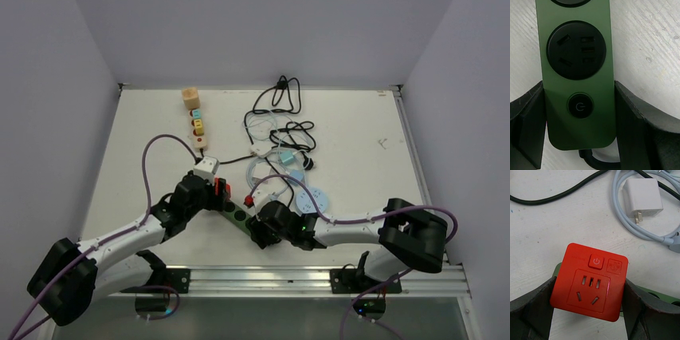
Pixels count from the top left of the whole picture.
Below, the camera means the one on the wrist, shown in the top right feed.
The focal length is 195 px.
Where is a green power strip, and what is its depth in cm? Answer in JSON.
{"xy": [574, 39], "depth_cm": 11.5}
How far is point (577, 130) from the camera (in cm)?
12.7
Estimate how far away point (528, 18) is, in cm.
15.4
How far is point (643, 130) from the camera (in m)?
0.076
